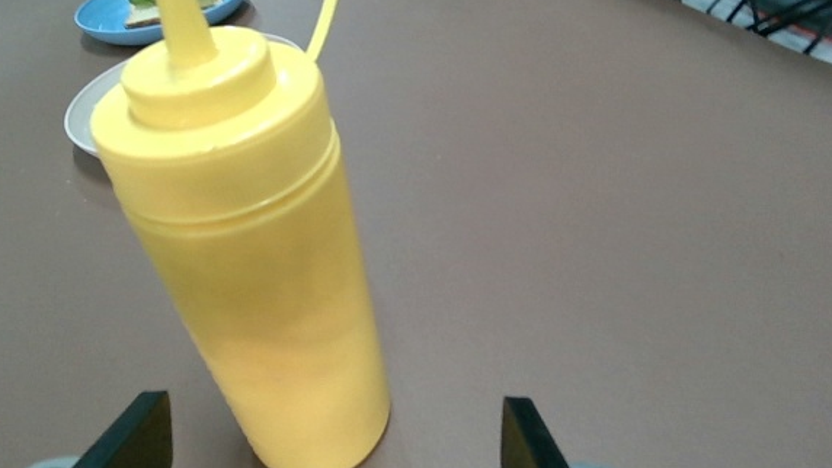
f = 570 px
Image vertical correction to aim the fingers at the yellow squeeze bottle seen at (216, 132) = Up.
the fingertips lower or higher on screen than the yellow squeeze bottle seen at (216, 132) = Lower.
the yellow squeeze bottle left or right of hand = Left.
